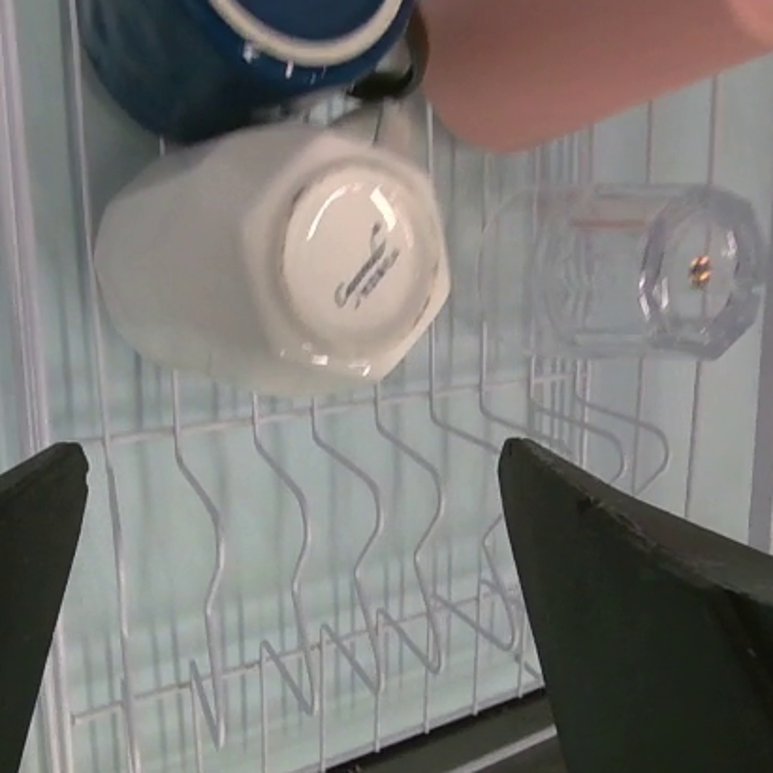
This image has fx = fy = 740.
If the white mug at (269, 260) were knocked straight sideways toward the farther of the photo's left and right edges, which edge would it head for, left or right?

right

If the blue mug at (220, 17) were slid straight up to the top edge of the photo, would it still be in the left half?

yes

Would a gripper starting at the right edge of the image have less or more risk of hitting the white mug at (269, 260) than one at the left edge?

less

